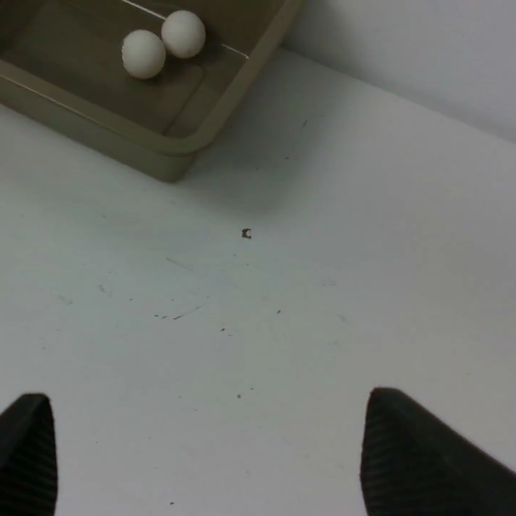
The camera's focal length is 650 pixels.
1. Is the table tennis ball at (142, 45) less wide than 20 mm?
no
2. Horizontal centring check: should the table tennis ball move left or right, with the camera held still?
right
